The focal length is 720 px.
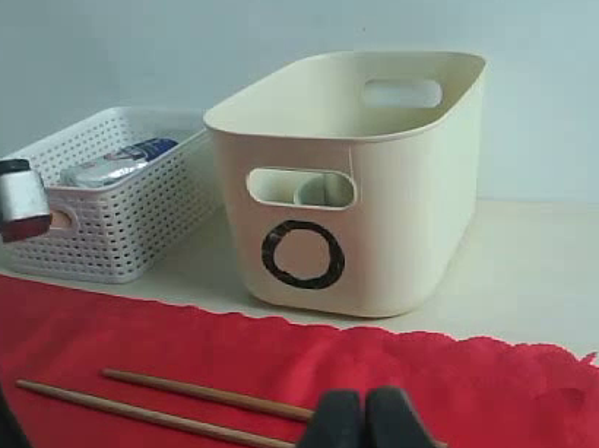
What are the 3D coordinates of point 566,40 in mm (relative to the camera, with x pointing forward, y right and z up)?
(574, 215, 149)

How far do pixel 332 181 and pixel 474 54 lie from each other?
0.202 meters

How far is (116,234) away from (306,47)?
242 millimetres

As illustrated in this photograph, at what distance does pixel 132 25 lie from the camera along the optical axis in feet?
2.357

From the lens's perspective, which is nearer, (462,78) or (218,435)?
(218,435)

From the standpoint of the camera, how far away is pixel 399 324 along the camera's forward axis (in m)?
0.492

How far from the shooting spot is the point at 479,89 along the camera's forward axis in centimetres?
53.8

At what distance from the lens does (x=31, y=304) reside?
57.0cm

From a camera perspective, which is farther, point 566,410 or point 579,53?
point 579,53

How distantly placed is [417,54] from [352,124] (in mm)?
89

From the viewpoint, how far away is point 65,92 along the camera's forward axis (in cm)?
78.8

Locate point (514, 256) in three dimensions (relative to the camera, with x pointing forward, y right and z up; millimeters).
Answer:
(558, 170, -25)

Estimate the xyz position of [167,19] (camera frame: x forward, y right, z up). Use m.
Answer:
(0.702, -0.124, 0.194)

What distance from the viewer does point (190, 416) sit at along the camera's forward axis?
1.395 feet

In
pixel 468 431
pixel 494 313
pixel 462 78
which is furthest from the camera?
pixel 462 78

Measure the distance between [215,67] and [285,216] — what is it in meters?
0.275

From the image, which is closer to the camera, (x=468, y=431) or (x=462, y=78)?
(x=468, y=431)

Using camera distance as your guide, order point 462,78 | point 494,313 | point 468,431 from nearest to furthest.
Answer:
point 468,431, point 494,313, point 462,78

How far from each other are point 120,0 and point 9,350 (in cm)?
36.1

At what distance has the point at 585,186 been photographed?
0.624 m

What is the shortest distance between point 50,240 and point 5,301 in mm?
57

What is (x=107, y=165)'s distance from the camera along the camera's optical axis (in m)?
0.631

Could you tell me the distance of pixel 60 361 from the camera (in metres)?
0.495
